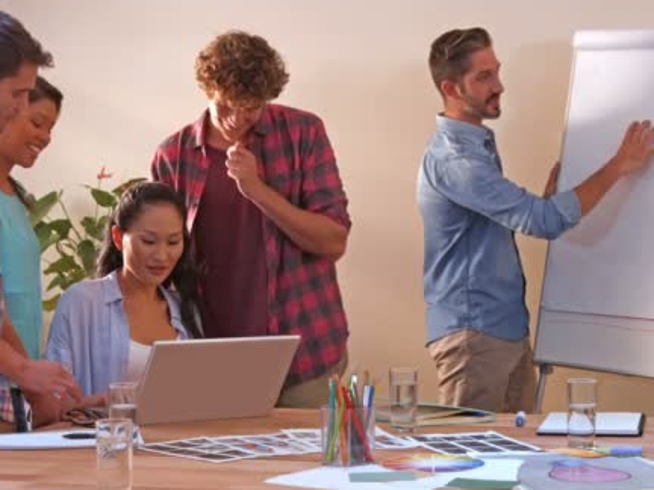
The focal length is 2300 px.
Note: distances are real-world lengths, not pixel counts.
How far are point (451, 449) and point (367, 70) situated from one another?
3976 mm

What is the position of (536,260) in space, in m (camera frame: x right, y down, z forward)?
(0.74, 0.06, 8.10)

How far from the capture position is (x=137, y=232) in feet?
19.6

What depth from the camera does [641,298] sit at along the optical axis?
23.6ft

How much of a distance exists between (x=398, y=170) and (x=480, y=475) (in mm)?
4387

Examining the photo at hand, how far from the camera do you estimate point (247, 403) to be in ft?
17.4

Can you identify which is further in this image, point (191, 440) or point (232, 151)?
point (232, 151)

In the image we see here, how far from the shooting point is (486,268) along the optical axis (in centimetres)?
711

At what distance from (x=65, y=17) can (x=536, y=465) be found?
16.7ft

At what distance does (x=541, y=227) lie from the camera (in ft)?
22.8

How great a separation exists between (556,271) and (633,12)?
0.98 meters

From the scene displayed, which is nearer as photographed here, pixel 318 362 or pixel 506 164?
pixel 318 362

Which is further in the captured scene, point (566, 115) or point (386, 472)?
point (566, 115)

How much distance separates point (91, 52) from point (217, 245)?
2466mm

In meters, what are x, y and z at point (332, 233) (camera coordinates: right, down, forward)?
(0.01, -0.03, 6.50)

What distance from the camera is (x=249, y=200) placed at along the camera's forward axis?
6571mm

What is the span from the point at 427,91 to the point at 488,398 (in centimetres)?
160

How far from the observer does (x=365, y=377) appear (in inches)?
183

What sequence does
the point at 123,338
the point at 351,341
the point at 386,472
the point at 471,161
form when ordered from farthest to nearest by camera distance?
the point at 351,341
the point at 471,161
the point at 123,338
the point at 386,472

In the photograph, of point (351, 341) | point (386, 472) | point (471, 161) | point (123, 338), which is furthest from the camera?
point (351, 341)

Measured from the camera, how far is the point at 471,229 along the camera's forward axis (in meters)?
7.19

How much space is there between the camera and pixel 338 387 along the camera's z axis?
4378mm

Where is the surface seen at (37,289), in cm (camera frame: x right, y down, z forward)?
(-78, 12, 618)
